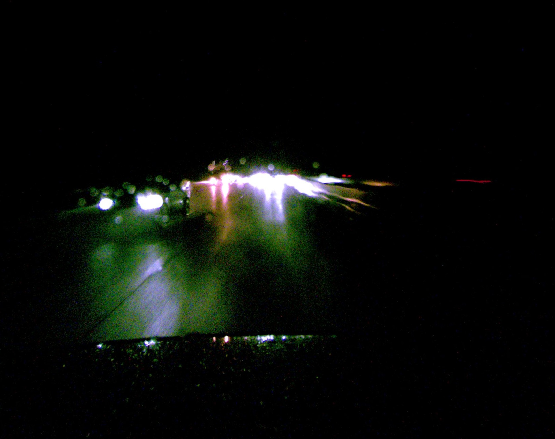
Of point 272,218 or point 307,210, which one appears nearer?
point 272,218

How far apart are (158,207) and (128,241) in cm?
118

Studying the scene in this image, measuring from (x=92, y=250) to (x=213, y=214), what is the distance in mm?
5984

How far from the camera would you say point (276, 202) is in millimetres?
17551

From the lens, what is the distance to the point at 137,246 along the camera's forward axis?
24.8ft

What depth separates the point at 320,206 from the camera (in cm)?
1487

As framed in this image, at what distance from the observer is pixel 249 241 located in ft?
25.7

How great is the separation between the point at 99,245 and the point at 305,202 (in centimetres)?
1126

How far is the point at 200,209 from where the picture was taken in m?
15.2

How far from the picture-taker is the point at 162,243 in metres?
7.77

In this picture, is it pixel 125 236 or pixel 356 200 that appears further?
pixel 356 200

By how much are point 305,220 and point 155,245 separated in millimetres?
5103

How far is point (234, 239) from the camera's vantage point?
7.90 m

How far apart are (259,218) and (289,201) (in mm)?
6647

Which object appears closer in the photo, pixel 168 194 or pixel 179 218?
pixel 168 194

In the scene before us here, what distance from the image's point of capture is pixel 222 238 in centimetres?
816

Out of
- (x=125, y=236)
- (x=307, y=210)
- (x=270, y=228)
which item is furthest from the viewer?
(x=307, y=210)

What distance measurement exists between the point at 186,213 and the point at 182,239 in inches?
134

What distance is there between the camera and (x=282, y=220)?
1077 cm

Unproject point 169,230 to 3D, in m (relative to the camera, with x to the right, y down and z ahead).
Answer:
(-3.27, 0.35, 9.35)

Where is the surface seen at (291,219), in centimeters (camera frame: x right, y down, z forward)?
(50, 0, 1099)

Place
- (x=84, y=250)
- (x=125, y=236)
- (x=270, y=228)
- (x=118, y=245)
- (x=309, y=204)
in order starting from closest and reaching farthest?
(x=84, y=250)
(x=118, y=245)
(x=125, y=236)
(x=270, y=228)
(x=309, y=204)

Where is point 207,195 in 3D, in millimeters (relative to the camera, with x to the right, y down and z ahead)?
(-5651, -1905, 24608)
